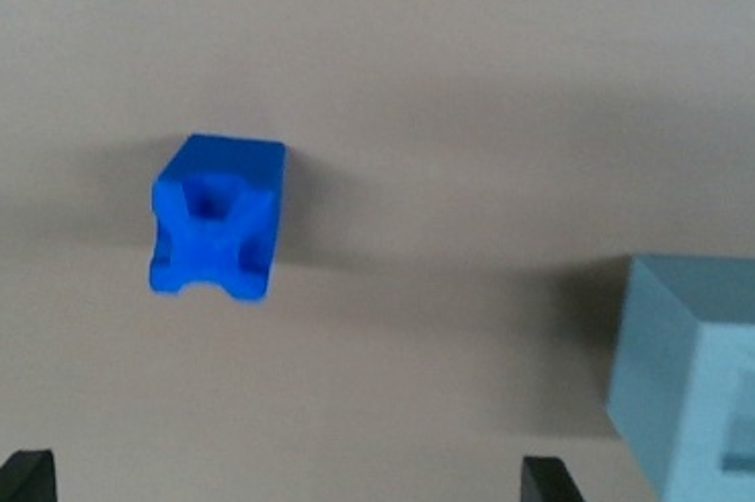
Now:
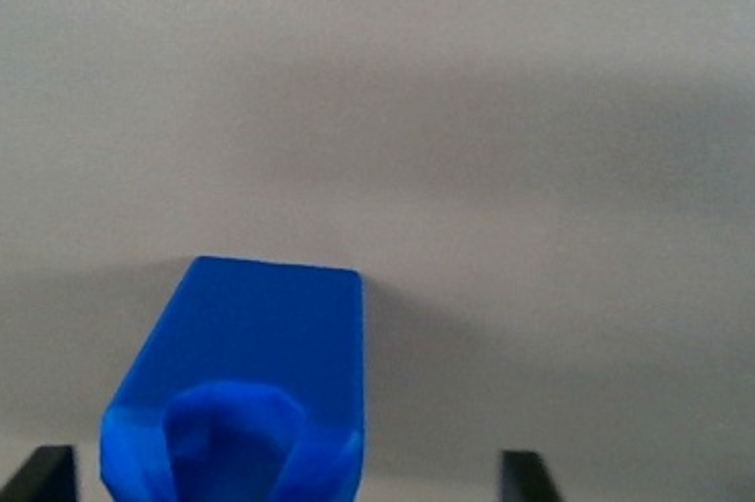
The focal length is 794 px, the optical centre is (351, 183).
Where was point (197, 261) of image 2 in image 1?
[191, 136]
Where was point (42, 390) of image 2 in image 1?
[97, 217]
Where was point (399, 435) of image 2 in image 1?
[307, 244]
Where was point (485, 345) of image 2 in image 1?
[355, 189]
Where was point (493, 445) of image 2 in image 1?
[362, 250]
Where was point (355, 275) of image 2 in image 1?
[279, 146]
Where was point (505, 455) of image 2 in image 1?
on the gripper
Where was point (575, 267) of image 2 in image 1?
[405, 143]
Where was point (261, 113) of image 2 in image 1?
[225, 53]
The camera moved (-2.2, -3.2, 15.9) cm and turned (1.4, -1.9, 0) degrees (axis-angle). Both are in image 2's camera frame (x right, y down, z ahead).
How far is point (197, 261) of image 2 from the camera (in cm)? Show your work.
In image 1: (191, 136)
Lens distortion: small
Corrected for the turn = (191, 136) rotated by (-1.4, 1.9, 0) degrees = (218, 156)
Parallax in y = 156 - 261 = -105 px
Pixels from centre = 156 - 183 = -27 px
Depth = (focal length * move down - pixels from centre * move ahead) / parallax = (794 * (-3.2) - (-27) * 15.9) / (-105) = (-2540.8 - (-429.3)) / (-105) = -2111.5 / (-105) = 20.1 cm
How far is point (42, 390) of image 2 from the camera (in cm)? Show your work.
In image 1: (97, 217)
Lens distortion: small
Corrected for the turn = (97, 217) rotated by (-1.4, 1.9, 0) degrees = (125, 236)
Parallax in y = 236 - 390 = -154 px
Pixels from centre = 236 - 183 = 53 px
Depth = (focal length * move down - pixels from centre * move ahead) / parallax = (794 * (-3.2) - 53 * 15.9) / (-154) = (-2540.8 - 842.7) / (-154) = -3383.5 / (-154) = 22.0 cm
